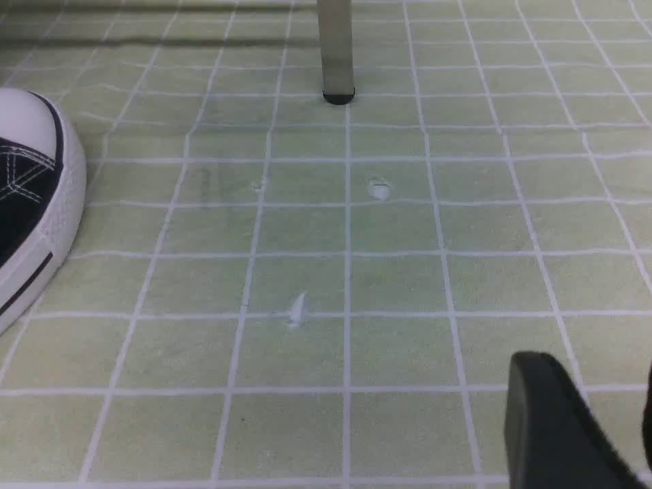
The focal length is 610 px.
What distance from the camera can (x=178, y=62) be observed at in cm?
48.2

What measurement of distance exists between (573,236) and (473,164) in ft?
0.259

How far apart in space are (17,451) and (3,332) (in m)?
0.065

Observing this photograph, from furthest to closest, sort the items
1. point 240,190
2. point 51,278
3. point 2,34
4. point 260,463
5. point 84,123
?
point 2,34 → point 84,123 → point 240,190 → point 51,278 → point 260,463

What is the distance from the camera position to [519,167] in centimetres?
36.6

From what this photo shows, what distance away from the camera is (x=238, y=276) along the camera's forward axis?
0.311 meters

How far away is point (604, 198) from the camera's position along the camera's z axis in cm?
34.1

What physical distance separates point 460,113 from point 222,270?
20.3 cm

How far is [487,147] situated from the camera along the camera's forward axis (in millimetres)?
382

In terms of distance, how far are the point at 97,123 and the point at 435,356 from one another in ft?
0.920

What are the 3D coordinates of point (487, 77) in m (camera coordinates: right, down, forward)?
(0.118, -0.122, 0.449)

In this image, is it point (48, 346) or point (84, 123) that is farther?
point (84, 123)

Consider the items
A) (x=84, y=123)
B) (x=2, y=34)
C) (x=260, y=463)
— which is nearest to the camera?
(x=260, y=463)

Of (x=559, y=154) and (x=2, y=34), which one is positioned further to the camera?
(x=2, y=34)

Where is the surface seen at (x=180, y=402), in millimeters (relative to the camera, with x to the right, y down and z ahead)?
(-60, 66, 258)

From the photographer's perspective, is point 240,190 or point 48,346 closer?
point 48,346

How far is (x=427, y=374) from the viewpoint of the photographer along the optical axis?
0.262 m

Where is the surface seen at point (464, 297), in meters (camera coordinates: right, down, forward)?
(0.067, 0.025, 0.293)

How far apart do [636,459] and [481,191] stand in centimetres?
16.9

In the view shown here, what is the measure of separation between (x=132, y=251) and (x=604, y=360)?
0.235 m

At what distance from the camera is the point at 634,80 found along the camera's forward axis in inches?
17.25

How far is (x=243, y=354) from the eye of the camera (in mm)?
274

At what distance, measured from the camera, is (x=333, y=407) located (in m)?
0.253
